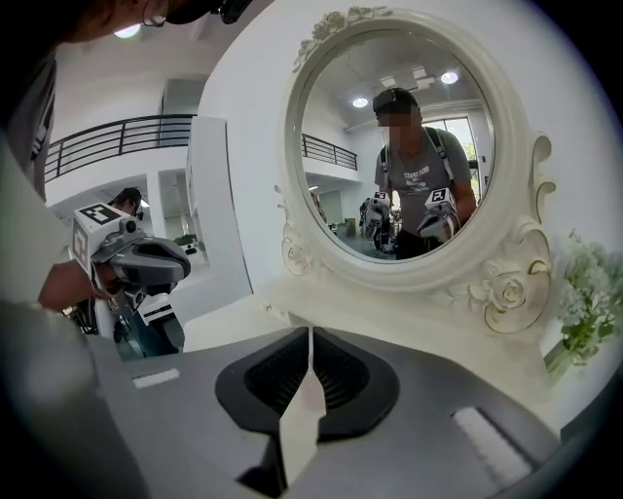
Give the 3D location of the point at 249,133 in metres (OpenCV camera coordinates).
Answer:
(-0.290, -0.547, 0.547)

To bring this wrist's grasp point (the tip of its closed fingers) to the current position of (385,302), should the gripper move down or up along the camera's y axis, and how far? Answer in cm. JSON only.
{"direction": "down", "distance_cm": 6.2}

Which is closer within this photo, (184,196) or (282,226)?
(282,226)

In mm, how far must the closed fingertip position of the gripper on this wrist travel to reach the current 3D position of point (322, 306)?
290

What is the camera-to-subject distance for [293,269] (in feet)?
1.628

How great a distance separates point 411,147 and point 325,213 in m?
0.238

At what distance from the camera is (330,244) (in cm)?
37.3

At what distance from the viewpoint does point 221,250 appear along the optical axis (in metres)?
0.933

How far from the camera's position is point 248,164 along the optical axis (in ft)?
2.038

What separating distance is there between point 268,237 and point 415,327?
60.3 cm

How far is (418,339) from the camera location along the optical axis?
9.40 inches

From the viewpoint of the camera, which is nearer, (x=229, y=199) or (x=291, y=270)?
(x=291, y=270)

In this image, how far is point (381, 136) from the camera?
227 millimetres

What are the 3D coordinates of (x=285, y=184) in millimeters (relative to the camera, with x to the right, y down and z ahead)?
(-77, -191, 401)

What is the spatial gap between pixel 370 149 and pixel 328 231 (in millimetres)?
211

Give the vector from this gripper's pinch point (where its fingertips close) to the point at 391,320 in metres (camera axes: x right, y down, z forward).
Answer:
(0.180, 0.097, 0.173)

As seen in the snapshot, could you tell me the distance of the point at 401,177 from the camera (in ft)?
0.753

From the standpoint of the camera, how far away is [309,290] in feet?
1.458

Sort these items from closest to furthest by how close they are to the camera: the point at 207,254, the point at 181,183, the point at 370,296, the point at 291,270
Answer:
1. the point at 370,296
2. the point at 291,270
3. the point at 207,254
4. the point at 181,183

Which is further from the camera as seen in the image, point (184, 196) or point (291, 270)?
point (184, 196)

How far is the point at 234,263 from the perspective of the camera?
1.008 m

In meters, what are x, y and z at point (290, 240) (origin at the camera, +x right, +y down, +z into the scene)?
(-0.070, -0.034, 0.469)

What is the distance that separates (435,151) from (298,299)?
18.33 inches

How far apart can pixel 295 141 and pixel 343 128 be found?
0.507 ft

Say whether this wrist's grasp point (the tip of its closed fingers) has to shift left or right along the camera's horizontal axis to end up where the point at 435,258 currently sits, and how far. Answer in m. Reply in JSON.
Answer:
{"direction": "right", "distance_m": 0.218}

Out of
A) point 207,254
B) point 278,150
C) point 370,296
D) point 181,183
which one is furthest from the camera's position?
point 181,183

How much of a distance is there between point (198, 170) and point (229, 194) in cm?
27.0
